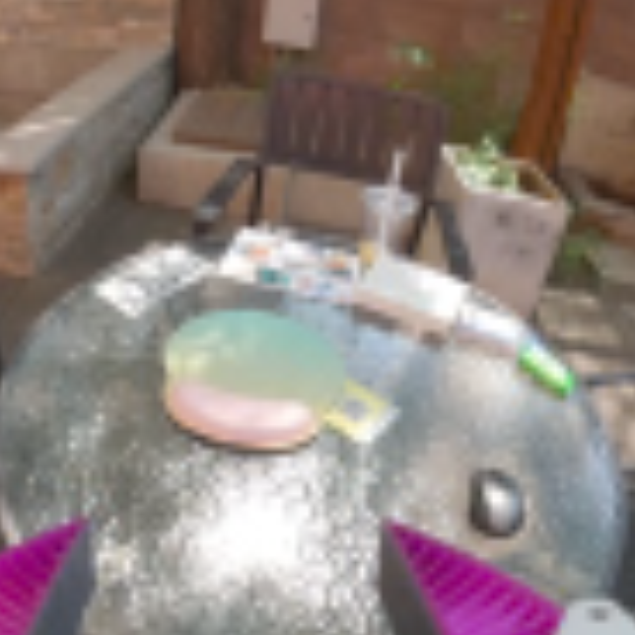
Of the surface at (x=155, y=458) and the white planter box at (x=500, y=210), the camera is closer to the surface at (x=155, y=458).
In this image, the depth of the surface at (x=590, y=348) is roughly 230 centimetres.
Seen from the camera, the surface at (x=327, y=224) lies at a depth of 272 centimetres.
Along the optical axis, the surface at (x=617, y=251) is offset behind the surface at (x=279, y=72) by 163 centimetres.
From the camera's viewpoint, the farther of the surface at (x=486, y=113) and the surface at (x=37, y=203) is the surface at (x=486, y=113).
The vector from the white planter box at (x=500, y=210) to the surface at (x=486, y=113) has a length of 178 centimetres.
